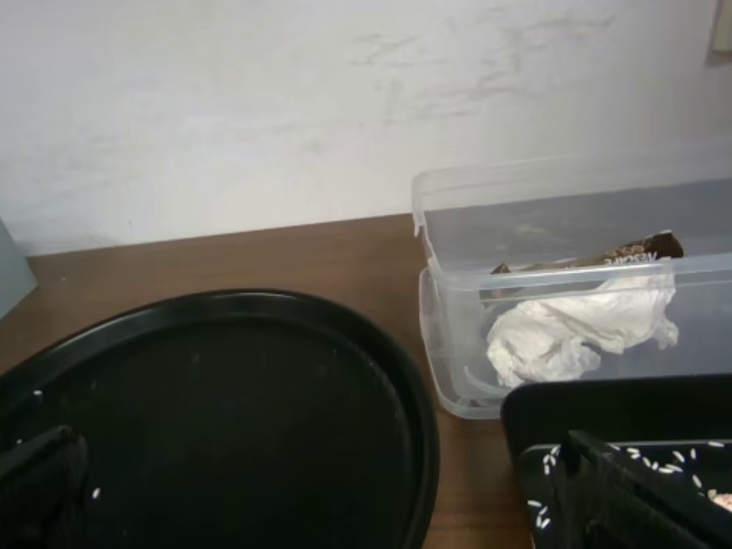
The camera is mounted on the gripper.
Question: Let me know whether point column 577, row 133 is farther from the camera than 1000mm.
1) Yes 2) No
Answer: 2

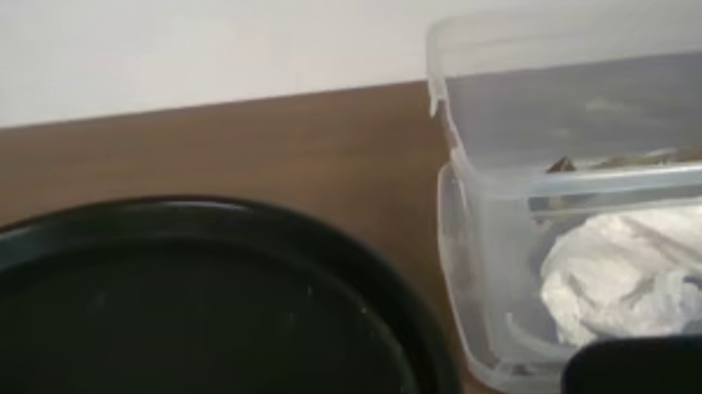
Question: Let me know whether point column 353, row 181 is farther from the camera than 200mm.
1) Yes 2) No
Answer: 1

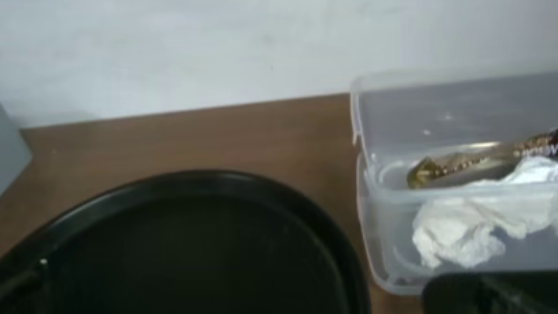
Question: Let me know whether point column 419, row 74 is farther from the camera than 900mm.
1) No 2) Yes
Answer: 1

